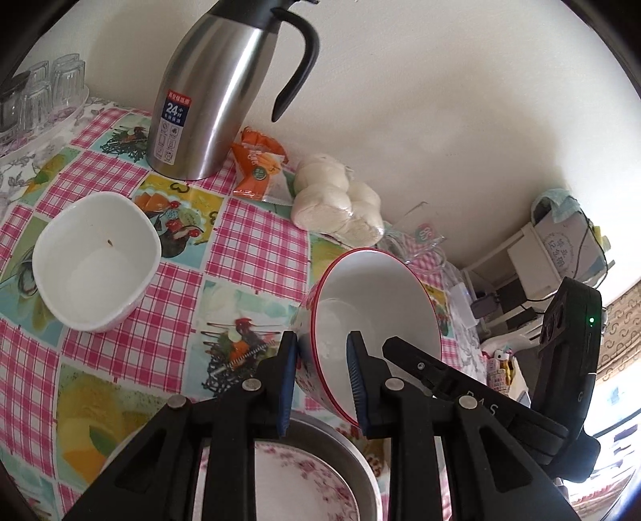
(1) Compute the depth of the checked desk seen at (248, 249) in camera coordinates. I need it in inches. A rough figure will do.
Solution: 11in.
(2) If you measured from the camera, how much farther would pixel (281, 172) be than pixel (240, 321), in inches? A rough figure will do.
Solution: 3in.
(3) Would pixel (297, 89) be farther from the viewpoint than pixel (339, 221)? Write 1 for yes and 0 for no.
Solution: 0
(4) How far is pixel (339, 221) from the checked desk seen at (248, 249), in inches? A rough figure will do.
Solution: 5in.
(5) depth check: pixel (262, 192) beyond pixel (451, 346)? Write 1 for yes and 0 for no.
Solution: 0
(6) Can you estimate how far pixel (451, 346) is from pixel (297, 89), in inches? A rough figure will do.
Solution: 20in.
